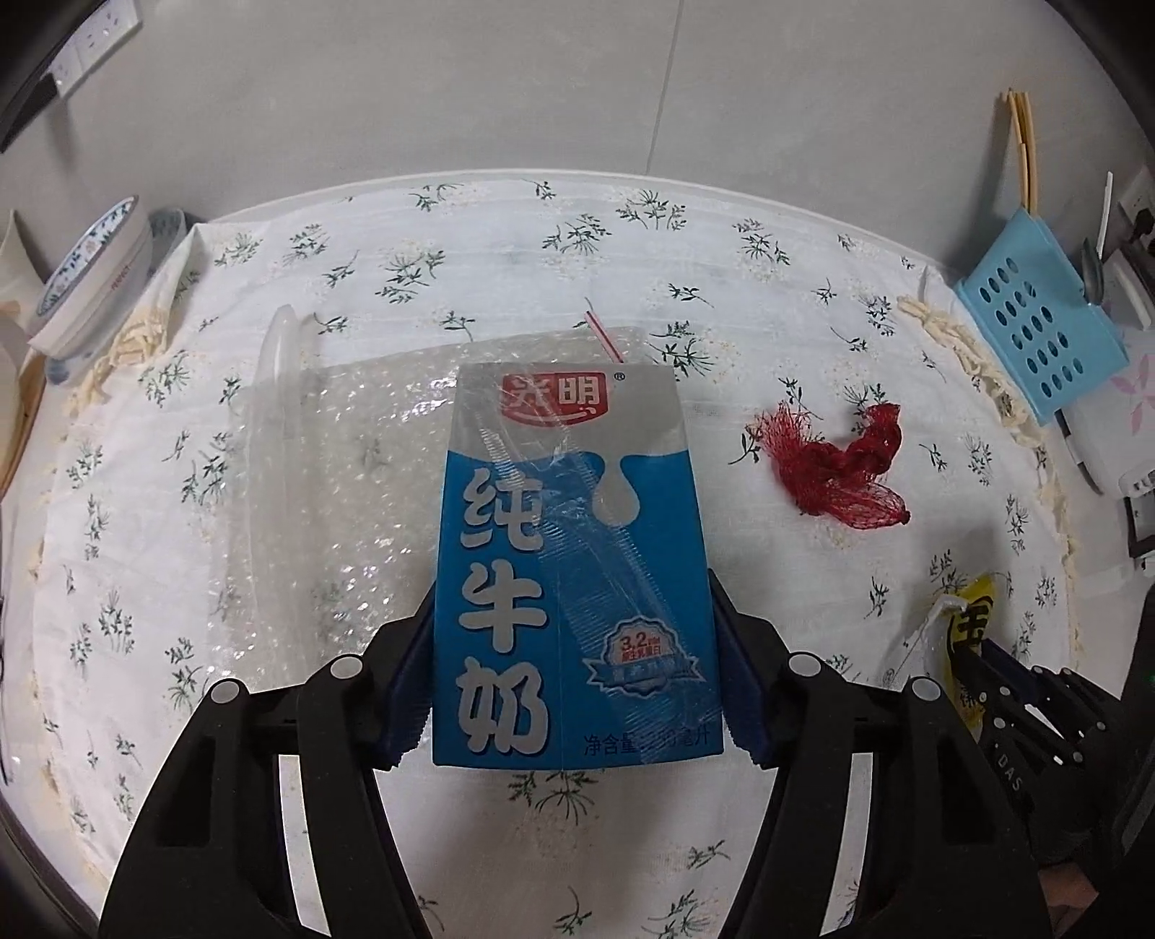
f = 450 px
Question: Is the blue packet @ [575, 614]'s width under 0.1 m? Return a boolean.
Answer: True

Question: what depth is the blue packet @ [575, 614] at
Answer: 4 in

